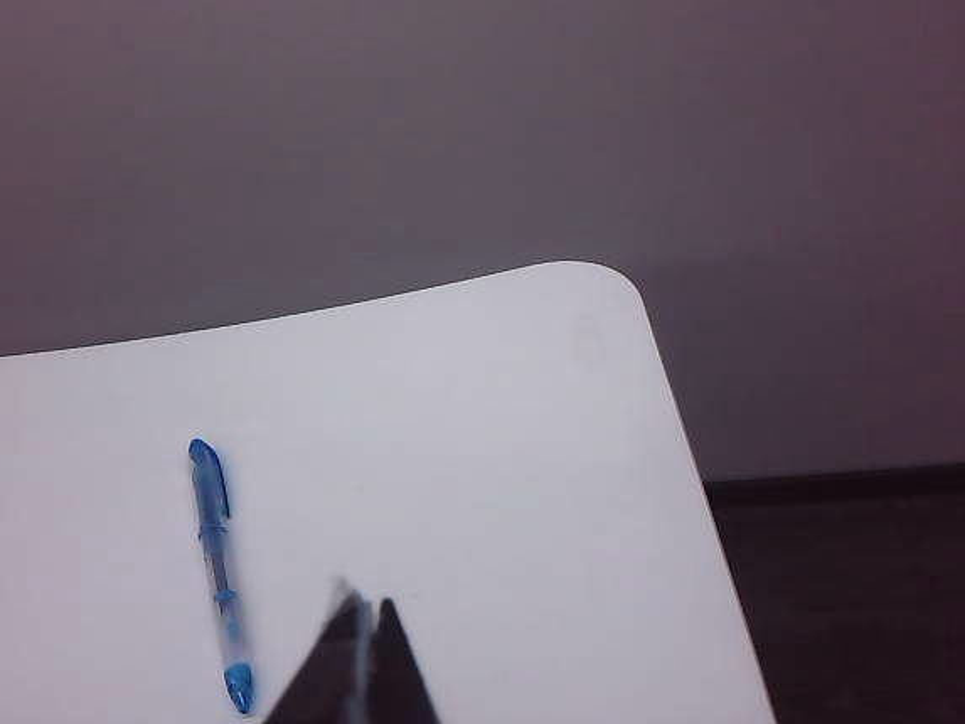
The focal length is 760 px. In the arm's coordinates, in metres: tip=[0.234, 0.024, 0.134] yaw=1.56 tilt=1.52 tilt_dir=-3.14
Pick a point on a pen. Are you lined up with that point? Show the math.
Pen: pixel (213, 500)
Going straight down, the gripper lands: below the image
Error right in the image ≈ -0.141 m
Error up in the image ≈ 0.200 m
Image right, in the arm's axes = (cos(yaw), sin(yaw)) = (cos(1.56), sin(1.56)) = (0.011, 1.000)
Image up, in the arm's axes = (-sin(yaw), cos(yaw)) = (-1.000, 0.011)
Move = error right × image right + error up × image up = -0.141 × (0.011, 1.000) + 0.200 × (-1.000, 0.011) = (-0.202, -0.139) m
New position = tip + move = (0.234, 0.024) + (-0.202, -0.139) = (0.032, -0.115) m
Distance to move = √((-0.202)² + (-0.139)²) = 0.245 m
Lined up (within 0.02 m)? 0.245 ≥ 0.02, so no
